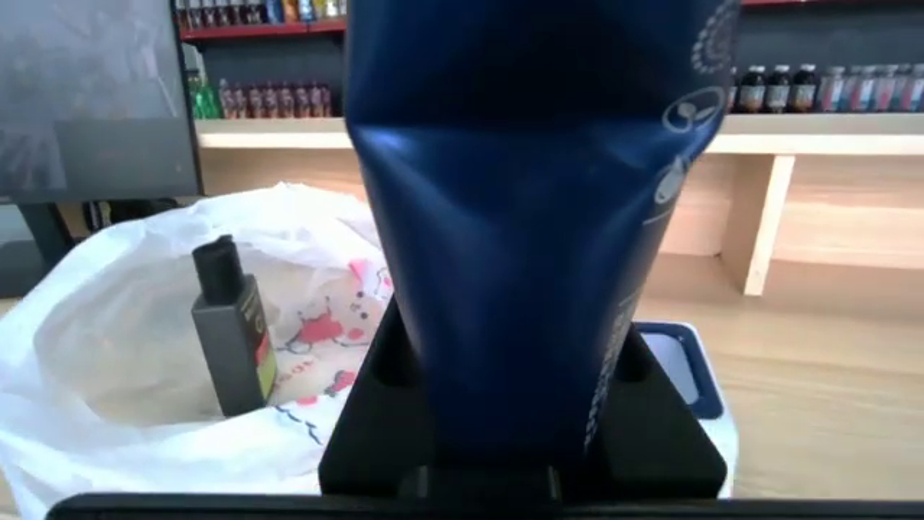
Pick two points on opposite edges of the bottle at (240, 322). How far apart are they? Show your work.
True size ~ 5.3 cm
Opposite edges: (198, 333), (265, 317)
Size in pixels = sqrt((265 - 198)**2 + (333 - 317)**2) = 69 px
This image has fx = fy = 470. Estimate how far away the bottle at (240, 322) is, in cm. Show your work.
Depth = focal length * true size / size in pixels = 470 * 5.3 / 69 = 36.1 cm
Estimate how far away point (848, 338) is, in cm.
44.4
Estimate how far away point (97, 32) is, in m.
0.563
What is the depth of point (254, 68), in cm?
201.4
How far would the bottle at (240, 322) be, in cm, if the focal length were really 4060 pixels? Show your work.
Depth = focal length * true size / size in pixels = 4060 * 5.3 / 69 = 311.9 cm
